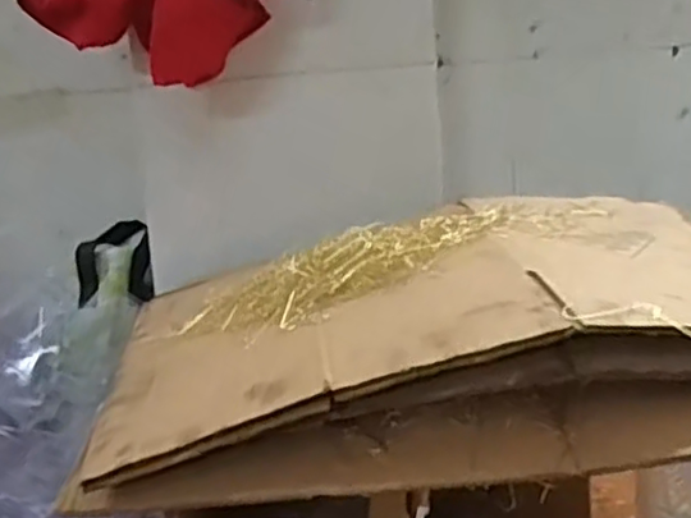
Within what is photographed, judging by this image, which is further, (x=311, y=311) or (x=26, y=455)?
(x=26, y=455)

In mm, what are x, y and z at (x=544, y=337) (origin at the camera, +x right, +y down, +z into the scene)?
(126, 49, 539)

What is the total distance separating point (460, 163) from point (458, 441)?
578 mm

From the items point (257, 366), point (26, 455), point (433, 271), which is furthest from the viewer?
point (26, 455)

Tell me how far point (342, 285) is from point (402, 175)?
0.306 metres

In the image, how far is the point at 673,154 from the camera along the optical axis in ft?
3.709

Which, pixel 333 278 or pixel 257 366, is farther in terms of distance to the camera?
pixel 333 278

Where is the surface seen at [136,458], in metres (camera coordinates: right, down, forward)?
(-0.139, 0.132, 0.548)

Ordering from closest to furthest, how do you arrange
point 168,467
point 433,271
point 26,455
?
point 168,467 < point 433,271 < point 26,455

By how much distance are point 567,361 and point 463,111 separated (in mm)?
581

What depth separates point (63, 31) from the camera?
2.769ft

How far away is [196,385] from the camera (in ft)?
2.005

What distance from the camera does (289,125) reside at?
94.7 cm

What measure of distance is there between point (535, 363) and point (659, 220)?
1.042 ft

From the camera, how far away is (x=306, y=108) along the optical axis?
945 millimetres

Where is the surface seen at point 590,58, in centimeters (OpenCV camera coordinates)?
(32.3, -26.5, 110.7)

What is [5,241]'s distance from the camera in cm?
108.3

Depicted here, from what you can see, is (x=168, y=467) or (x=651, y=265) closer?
(x=168, y=467)

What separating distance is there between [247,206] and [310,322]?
0.325m

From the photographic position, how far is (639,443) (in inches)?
22.00

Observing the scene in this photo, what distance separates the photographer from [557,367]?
0.562m

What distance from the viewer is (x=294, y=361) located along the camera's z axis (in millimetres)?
601

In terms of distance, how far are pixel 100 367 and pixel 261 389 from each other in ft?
1.419
